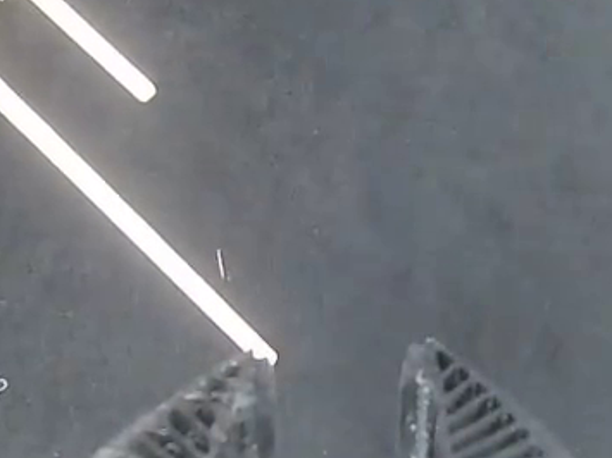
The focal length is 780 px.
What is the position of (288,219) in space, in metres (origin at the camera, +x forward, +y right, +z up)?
(0.227, -0.005, 0.003)

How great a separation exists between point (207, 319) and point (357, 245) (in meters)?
0.049

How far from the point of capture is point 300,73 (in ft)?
0.762

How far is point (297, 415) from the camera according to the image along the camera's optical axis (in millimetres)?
223

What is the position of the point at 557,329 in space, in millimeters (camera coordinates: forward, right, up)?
(248, 81, -33)

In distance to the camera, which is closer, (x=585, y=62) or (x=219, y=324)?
(x=219, y=324)

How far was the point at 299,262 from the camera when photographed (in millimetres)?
227

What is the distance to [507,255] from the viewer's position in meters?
0.245

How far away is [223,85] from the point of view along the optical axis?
8.89 inches

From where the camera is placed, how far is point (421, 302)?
236 millimetres

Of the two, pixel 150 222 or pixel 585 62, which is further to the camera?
pixel 585 62

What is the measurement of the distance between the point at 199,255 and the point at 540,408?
0.388ft

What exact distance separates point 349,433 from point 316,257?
0.172 feet

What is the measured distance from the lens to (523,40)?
25.3 centimetres

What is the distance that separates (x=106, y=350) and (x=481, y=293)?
4.46 inches

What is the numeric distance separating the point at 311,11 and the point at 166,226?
0.077m

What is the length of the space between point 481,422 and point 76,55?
156 millimetres

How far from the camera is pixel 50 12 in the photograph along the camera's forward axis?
0.215 m

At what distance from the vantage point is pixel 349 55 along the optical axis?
0.777 feet

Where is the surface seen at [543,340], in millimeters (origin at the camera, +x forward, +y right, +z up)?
(246, 76, -36)
